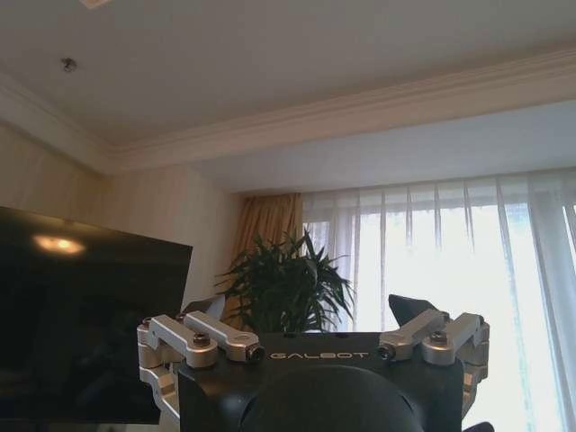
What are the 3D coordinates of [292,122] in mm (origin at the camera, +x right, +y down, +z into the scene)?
(21, -565, 2074)

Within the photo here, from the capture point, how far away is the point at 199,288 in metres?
2.42

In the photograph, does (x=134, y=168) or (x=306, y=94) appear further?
(x=134, y=168)

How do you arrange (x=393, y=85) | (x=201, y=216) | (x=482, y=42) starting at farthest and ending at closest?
(x=201, y=216) > (x=393, y=85) > (x=482, y=42)

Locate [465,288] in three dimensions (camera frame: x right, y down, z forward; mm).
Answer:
(1100, 432, 2195)

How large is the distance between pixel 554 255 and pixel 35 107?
10.814ft

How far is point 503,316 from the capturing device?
6.756 feet

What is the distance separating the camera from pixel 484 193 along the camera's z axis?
236.5cm

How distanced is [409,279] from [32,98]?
104.47 inches

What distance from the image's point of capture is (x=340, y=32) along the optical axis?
1567mm

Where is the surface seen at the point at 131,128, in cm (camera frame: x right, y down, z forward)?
(-109.6, -63.3, 245.2)

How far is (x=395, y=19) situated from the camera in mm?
1481

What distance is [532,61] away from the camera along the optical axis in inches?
62.56

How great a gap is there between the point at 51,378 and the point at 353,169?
1.96 m

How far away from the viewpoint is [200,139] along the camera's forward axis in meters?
2.36

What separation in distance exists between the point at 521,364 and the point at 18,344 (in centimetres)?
253.9

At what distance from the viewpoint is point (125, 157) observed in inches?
103.62

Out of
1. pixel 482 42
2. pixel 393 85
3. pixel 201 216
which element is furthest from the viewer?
pixel 201 216

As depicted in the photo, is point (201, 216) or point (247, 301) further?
point (201, 216)

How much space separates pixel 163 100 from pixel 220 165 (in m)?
0.52

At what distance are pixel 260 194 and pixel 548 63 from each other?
195.7 cm

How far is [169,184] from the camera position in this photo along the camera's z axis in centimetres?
237.8
